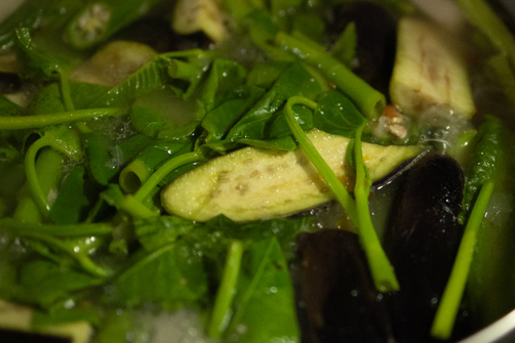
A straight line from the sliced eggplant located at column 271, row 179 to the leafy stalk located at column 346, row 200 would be 3 cm long.
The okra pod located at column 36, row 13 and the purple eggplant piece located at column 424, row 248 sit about 17 cm from each other.
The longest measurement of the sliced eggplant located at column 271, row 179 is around 8 cm.
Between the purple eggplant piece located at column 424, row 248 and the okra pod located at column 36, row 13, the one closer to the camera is the purple eggplant piece.
